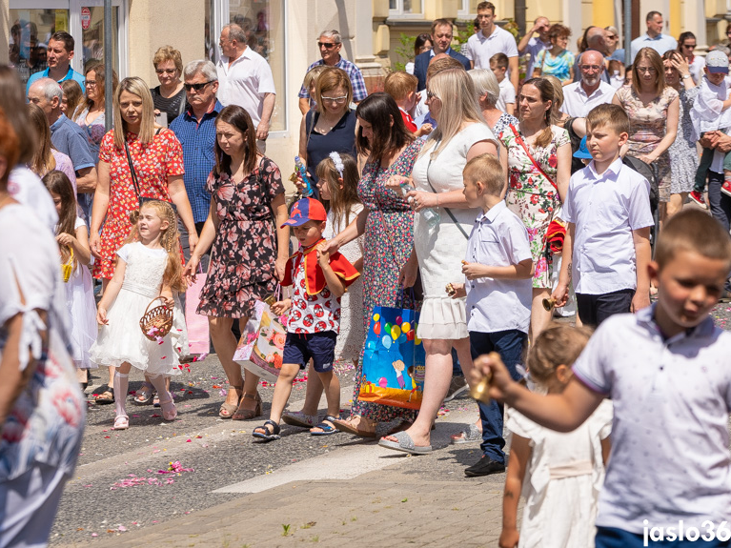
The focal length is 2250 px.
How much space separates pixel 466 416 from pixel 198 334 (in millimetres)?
2553

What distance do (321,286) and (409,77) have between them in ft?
21.7

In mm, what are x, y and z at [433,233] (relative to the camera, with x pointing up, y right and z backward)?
(226, 374, -12411)

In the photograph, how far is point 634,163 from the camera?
17.2 metres

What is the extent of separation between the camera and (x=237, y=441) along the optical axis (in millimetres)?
13606

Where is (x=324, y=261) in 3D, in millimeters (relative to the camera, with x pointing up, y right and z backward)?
(74, -244, -13406)

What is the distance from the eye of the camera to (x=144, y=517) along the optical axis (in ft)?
35.5

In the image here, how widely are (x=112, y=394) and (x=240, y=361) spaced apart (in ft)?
6.72

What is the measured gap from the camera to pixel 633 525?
5797 mm

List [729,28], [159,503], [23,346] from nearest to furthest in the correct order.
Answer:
1. [23,346]
2. [159,503]
3. [729,28]

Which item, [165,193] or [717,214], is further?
[717,214]

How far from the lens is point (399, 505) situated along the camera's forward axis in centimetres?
993

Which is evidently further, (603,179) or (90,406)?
(90,406)

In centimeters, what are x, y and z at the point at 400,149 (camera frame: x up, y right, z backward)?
(74, 21, -1334)

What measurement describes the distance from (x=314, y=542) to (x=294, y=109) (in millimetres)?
24827

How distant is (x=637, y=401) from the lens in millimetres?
5728

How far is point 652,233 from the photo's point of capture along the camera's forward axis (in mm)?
20320

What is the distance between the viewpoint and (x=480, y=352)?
11.6 metres

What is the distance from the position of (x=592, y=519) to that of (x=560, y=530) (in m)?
0.13

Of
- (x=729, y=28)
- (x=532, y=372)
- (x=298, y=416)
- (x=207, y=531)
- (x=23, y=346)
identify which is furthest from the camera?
(x=729, y=28)

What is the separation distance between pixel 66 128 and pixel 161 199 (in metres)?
0.96

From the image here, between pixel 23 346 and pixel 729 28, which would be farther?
pixel 729 28

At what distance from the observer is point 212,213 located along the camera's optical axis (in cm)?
1503
